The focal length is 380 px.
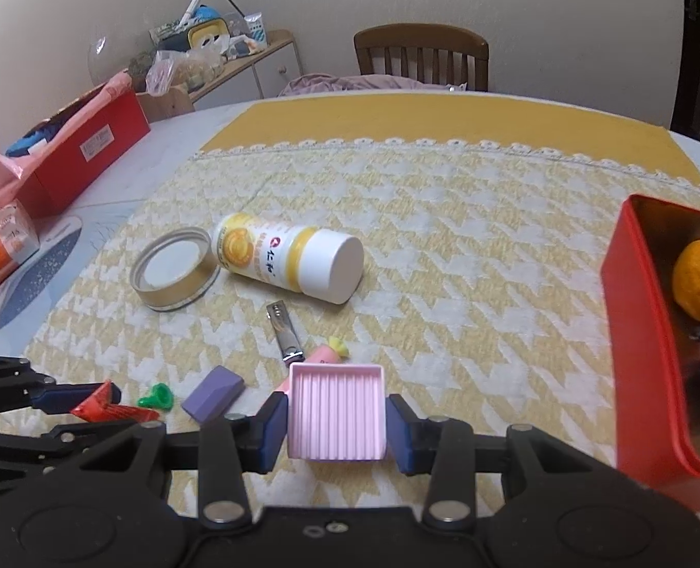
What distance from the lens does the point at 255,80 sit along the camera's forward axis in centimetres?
91.3

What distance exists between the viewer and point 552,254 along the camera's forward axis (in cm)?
25.8

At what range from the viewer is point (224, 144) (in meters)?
0.501

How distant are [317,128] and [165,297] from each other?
0.309 meters

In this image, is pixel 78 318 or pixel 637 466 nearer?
pixel 637 466

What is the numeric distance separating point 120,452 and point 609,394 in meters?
0.230

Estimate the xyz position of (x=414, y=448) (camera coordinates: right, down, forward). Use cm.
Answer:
(1.8, 4.5, 9.7)

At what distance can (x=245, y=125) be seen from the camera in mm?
539

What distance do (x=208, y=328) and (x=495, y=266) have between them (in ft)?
0.685

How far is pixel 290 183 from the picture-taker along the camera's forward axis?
0.383 m

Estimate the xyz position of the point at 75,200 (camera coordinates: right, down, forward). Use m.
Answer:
(-0.473, -0.157, 0.531)

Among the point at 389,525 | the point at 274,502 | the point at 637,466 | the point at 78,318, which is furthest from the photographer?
the point at 78,318

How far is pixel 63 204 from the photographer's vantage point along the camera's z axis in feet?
1.687

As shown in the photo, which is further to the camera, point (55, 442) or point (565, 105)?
point (565, 105)

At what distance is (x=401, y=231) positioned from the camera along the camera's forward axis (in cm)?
29.9

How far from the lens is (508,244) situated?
0.889ft

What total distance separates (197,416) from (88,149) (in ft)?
1.989

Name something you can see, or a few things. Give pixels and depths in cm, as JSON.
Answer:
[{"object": "low wooden side cabinet", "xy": [254, 68], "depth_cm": 89.9}, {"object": "brown wooden slat-backed chair", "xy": [418, 48], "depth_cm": 97.6}]
